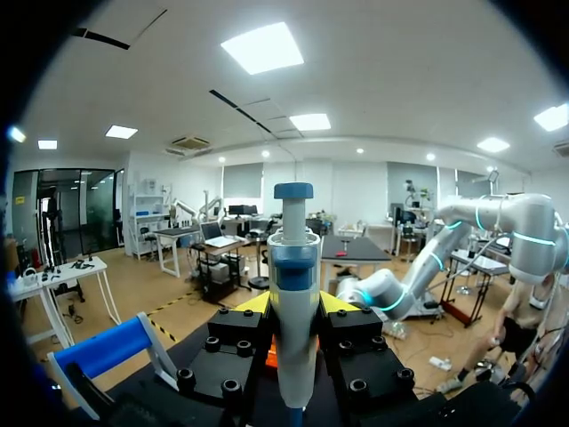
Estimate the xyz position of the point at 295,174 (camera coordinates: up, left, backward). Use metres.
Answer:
(1.386, -0.076, -5.412)

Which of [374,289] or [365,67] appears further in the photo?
[365,67]

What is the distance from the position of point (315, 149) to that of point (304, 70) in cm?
273.4

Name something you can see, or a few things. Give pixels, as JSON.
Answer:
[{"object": "cylindrical white-and-blue pipette", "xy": [293, 267]}]

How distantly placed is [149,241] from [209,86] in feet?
12.283

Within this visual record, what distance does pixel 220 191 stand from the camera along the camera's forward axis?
613.4 cm

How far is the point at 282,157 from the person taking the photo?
197.65 inches

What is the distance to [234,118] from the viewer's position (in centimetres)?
266.8

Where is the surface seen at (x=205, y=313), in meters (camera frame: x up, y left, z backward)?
(-1.053, 1.004, -1.828)

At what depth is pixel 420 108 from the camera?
1.798 m

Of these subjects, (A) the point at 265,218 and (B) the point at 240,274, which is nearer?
(B) the point at 240,274

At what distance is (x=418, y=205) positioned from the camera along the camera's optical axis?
1914 mm

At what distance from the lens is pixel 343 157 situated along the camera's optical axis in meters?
4.834

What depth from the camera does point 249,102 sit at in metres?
2.178

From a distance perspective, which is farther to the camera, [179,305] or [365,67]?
[179,305]

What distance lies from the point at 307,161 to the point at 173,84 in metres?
4.200

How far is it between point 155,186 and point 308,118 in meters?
3.938

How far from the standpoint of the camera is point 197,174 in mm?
5304
